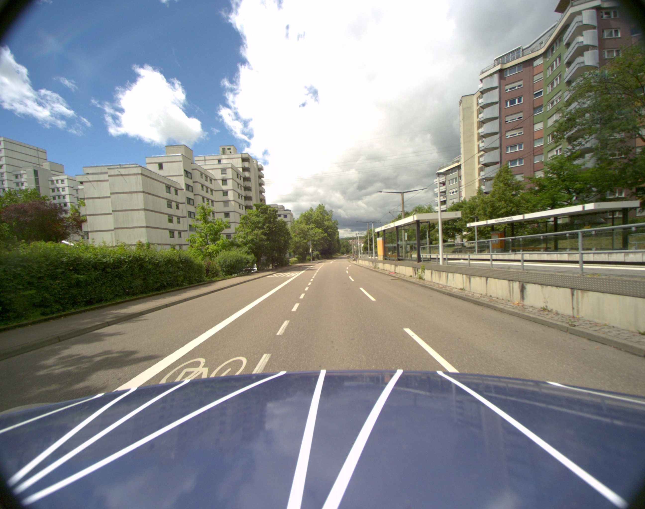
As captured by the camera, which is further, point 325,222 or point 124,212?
point 325,222

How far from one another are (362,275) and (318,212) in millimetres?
61271

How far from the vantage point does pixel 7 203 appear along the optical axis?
4003 cm

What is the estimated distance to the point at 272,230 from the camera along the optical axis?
24.5 metres

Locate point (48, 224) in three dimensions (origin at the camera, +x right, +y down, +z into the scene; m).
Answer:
(-49.13, -5.82, 40.44)

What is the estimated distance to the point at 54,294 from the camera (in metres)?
6.37

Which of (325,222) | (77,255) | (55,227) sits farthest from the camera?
(325,222)

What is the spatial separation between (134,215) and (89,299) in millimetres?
37187

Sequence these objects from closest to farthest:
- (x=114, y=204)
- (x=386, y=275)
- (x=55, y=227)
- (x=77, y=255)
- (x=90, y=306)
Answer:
(x=77, y=255), (x=90, y=306), (x=386, y=275), (x=114, y=204), (x=55, y=227)

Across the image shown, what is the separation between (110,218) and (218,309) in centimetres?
4498

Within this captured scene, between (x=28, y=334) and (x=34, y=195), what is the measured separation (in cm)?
6154

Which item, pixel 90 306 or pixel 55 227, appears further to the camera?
pixel 55 227

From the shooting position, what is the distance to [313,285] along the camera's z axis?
42.6 feet

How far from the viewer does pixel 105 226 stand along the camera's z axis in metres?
38.0

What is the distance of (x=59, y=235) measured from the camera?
40763mm

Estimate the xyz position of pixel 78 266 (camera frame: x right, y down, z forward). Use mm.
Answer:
(-7580, 276, 6990)

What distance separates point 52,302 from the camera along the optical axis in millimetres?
6410

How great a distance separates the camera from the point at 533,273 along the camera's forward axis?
6404mm

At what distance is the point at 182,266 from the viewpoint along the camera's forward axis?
1196cm

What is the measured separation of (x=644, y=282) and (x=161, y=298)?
1421cm

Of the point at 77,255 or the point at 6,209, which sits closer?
the point at 77,255

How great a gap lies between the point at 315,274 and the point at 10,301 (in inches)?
633

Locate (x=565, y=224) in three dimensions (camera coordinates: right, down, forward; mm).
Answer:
(34454, -4692, 32262)
